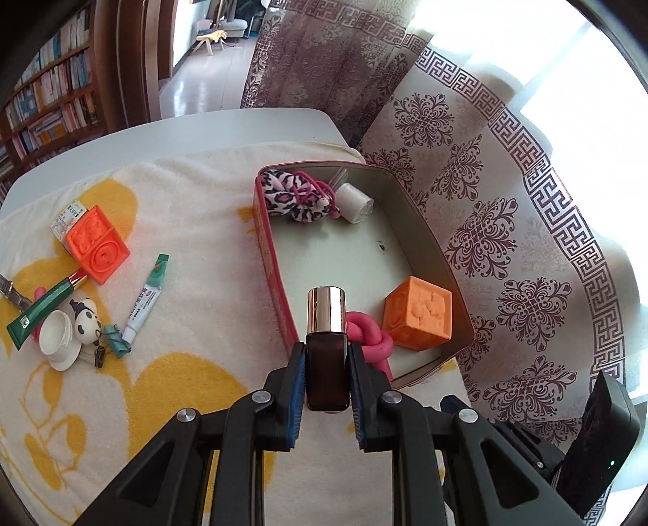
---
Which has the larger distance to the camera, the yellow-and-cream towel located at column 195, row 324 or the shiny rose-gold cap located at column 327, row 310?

The yellow-and-cream towel.

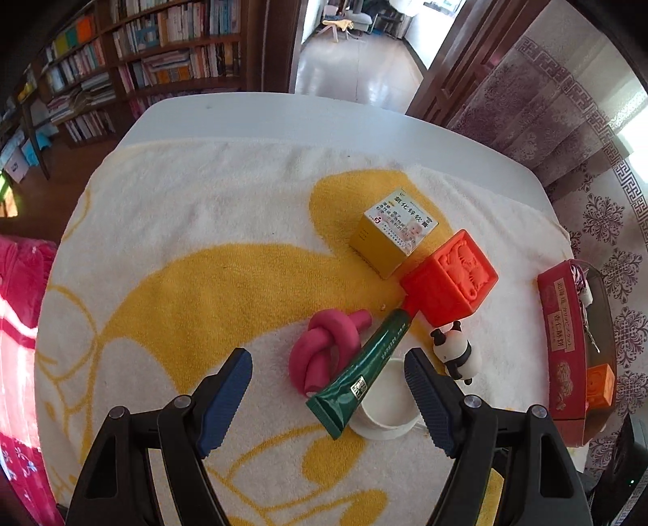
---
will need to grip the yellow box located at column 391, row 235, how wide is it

~0.045 meters.

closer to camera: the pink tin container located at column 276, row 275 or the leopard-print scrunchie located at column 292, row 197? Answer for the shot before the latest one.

The pink tin container.

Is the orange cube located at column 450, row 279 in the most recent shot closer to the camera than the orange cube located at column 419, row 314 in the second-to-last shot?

Yes.

